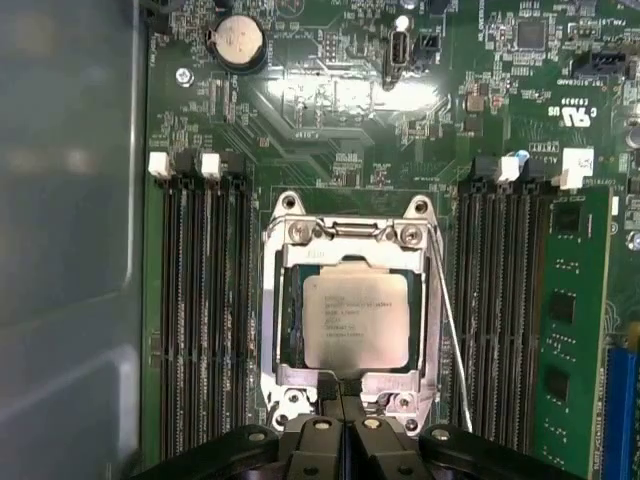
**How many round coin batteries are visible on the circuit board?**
One coin battery

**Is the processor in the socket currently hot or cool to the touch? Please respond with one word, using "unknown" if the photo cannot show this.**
Unknown

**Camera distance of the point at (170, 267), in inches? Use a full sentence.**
Seen from the camera, the point at (170, 267) lies at a depth of 6.7 inches.

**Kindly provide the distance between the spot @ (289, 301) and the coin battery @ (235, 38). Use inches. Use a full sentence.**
Between the spot @ (289, 301) and the coin battery @ (235, 38), the distance is 4.4 inches.

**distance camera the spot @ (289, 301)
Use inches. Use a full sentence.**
The camera sees the spot @ (289, 301) at a depth of 6.5 inches.

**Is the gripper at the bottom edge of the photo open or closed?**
It is closed

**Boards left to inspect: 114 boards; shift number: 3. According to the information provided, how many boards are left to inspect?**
There are 114 boards left to inspect.

